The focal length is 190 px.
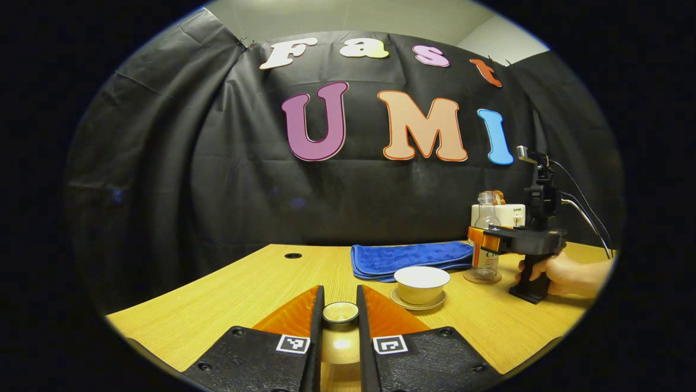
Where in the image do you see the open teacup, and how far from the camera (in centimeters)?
[421, 284], 22.4 centimeters

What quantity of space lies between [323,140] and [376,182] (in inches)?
9.71

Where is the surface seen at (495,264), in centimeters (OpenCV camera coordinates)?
(29.0, 14.5, 26.4)

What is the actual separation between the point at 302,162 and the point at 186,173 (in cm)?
42.5

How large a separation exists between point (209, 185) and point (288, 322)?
2.136 ft

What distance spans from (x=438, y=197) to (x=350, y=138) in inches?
15.47

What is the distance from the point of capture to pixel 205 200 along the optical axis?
0.521 m

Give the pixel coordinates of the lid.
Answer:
(340, 312)

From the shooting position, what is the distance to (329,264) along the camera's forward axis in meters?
0.458

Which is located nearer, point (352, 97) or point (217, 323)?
point (217, 323)

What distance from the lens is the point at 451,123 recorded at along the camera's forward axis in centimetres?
62.0

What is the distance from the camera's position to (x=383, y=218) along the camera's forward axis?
2.123 ft

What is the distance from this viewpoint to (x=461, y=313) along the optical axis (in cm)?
18.4

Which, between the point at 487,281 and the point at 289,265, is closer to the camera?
the point at 487,281

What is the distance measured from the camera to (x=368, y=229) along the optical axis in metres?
0.651

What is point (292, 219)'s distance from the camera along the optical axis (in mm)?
654

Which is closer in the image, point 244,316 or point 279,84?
point 244,316

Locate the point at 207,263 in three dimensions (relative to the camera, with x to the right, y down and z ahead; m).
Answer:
(-0.510, 0.269, 0.507)

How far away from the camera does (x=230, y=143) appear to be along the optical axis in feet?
1.963
